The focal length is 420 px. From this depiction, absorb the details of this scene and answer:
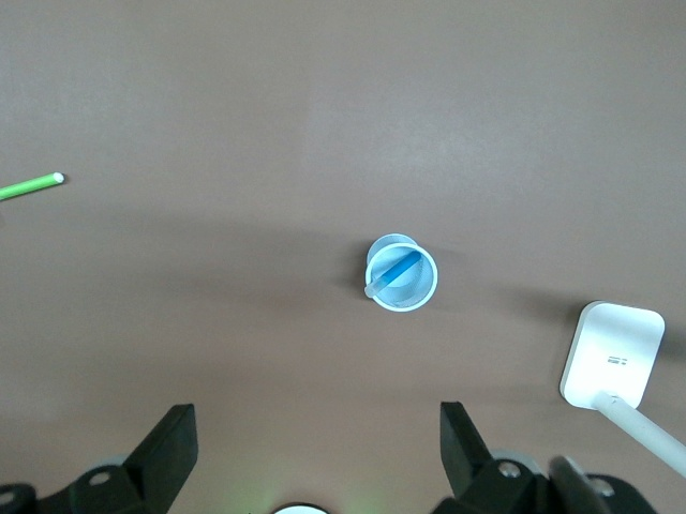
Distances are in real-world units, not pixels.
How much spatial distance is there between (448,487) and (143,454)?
0.693 m

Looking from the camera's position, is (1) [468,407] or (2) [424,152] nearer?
(2) [424,152]

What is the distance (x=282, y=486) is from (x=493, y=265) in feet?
1.643

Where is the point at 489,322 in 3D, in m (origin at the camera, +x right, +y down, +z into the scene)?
(0.219, 0.098, 0.631)

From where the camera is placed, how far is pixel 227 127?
588 millimetres

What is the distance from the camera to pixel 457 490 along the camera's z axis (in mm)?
129

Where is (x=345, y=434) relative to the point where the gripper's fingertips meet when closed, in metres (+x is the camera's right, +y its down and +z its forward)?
(0.011, 0.225, 0.506)

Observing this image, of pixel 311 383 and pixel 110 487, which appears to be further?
pixel 311 383

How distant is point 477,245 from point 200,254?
16.20 inches

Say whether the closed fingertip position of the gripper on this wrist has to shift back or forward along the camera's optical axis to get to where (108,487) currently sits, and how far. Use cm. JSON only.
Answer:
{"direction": "back", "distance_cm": 6.4}

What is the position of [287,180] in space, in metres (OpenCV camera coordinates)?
(-0.083, -0.113, 0.600)

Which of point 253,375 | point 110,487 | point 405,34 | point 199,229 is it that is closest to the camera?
point 110,487

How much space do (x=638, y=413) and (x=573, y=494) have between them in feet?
1.954

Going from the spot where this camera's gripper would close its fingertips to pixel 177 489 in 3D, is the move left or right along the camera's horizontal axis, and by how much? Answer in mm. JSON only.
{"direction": "left", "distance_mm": 42}

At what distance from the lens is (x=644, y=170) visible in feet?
1.917

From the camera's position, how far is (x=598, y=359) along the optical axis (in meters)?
0.619

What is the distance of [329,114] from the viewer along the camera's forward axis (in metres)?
0.582

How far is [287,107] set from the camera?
582 mm

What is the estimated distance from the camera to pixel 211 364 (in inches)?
25.72

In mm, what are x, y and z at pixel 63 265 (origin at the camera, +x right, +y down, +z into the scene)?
(-432, 10, 630)

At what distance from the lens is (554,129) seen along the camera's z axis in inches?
22.74

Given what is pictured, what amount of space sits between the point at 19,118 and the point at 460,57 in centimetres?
63.1

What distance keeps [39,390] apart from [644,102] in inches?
39.93

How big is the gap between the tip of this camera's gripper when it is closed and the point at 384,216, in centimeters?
46.3

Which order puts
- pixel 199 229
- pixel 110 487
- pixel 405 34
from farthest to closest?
pixel 199 229, pixel 405 34, pixel 110 487

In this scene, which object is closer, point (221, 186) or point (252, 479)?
point (221, 186)

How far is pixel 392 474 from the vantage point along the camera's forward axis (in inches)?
26.82
